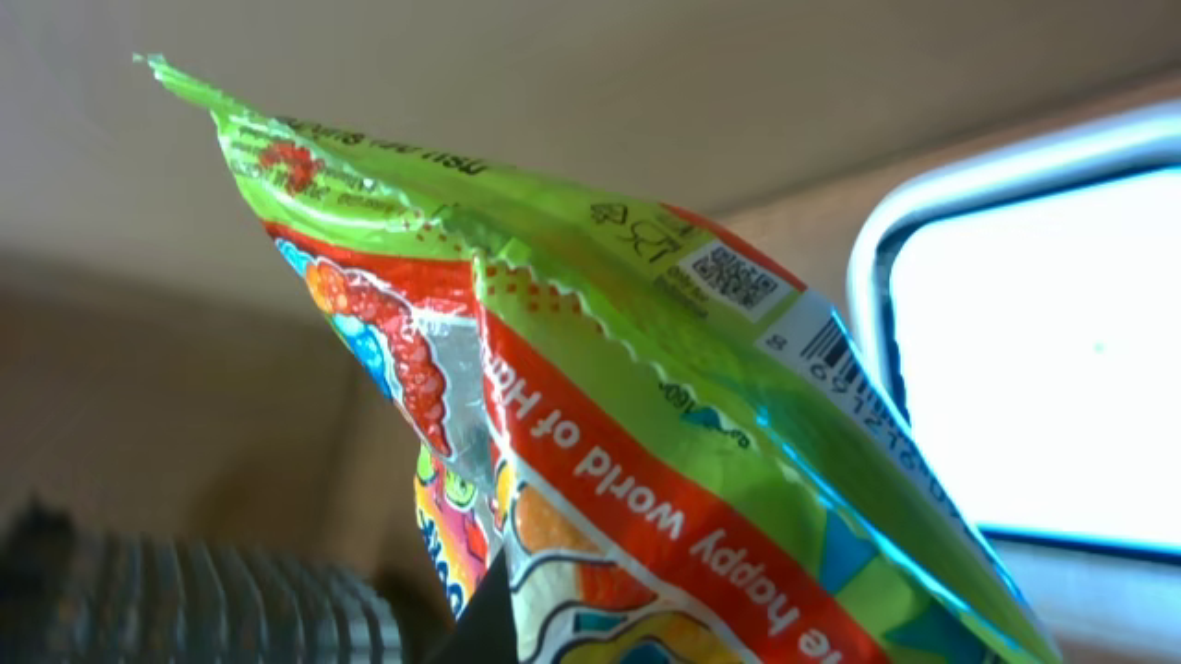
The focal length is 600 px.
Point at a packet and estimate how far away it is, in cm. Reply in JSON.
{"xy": [670, 450], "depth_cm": 5.8}
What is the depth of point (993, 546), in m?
0.15
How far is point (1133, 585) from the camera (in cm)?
12.6
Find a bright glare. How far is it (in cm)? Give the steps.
Pixel: (1036, 284)
Edge pixels: (1036, 200), (1036, 532)
Size in pixels = 532 - 200 = 332 px
Real size ~ 7.7 cm
Depth = focal length * real size / size in pixels = 600 * 7.7 / 332 = 13.9 cm
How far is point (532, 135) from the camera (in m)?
0.28
